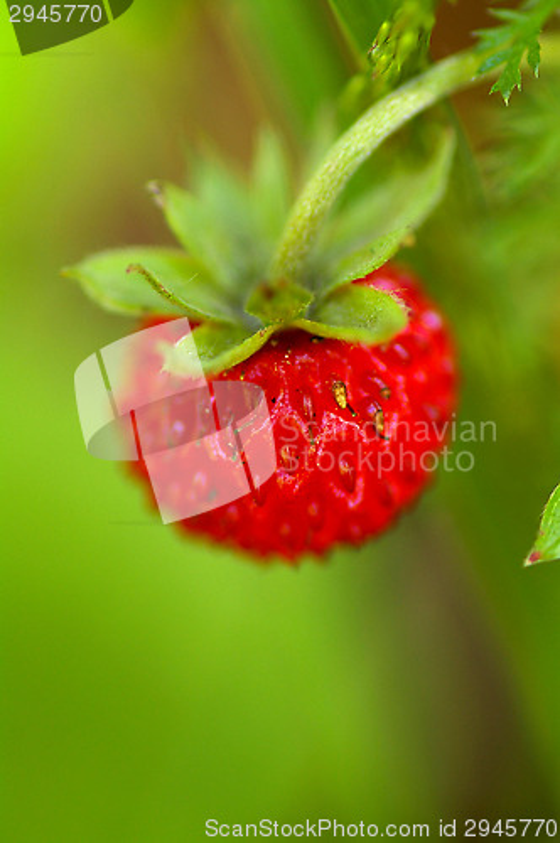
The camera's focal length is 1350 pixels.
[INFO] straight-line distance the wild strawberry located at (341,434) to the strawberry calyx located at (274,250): 1.1 cm
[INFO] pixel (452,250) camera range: 6.7 cm
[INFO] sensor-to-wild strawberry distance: 5.6 cm
